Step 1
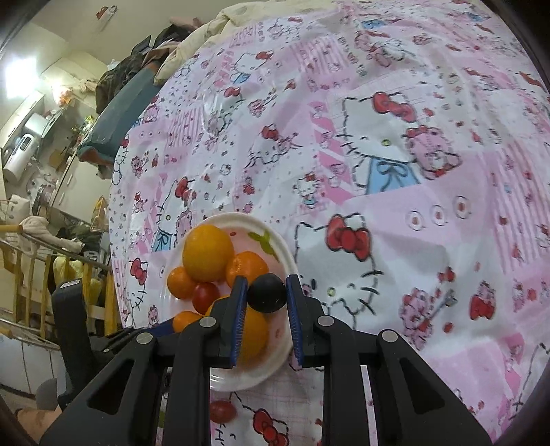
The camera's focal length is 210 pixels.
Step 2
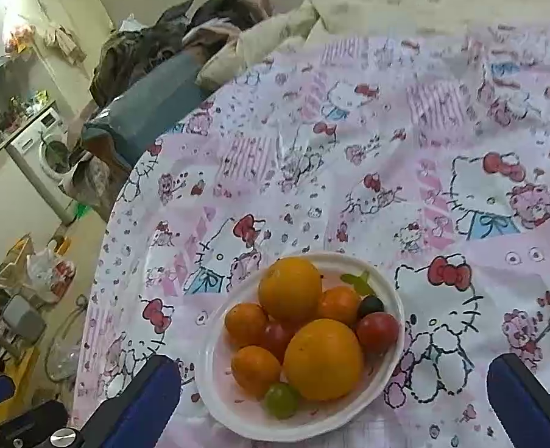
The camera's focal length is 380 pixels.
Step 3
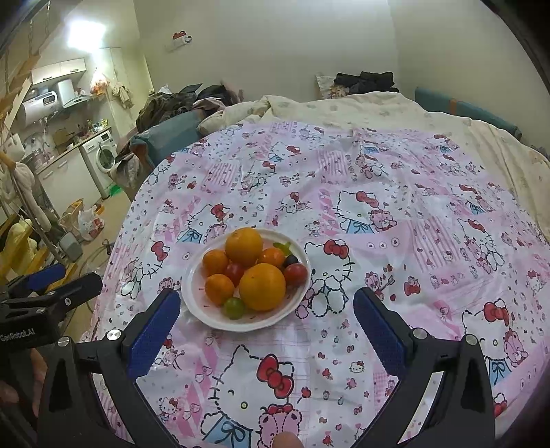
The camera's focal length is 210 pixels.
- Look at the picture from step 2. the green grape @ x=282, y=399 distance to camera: 277 millimeters
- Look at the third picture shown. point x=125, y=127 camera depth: 2266 millimeters
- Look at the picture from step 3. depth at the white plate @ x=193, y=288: 309 millimeters
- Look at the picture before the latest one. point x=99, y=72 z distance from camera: 920 millimeters
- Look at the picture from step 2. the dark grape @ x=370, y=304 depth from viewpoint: 305 millimeters
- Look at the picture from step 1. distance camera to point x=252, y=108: 298 millimeters
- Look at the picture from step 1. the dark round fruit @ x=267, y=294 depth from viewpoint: 117 millimeters
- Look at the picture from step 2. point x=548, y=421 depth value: 60 millimeters
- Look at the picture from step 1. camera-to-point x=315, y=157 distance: 216 millimeters
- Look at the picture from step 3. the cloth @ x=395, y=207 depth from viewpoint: 356 millimeters
